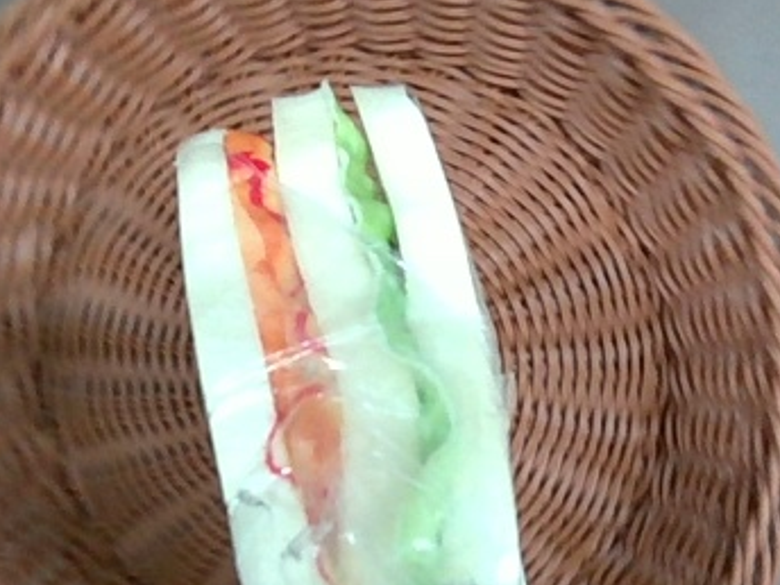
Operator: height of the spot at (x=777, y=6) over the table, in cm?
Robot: 0.0 centimeters.
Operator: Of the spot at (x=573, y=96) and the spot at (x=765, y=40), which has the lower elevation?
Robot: The spot at (x=765, y=40).
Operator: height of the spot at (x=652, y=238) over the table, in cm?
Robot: 1.6 centimeters.
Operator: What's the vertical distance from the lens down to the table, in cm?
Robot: 31.4 centimeters.
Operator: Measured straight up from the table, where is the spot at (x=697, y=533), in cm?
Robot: 4.0 centimeters.
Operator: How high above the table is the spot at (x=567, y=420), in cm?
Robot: 1.9 centimeters.
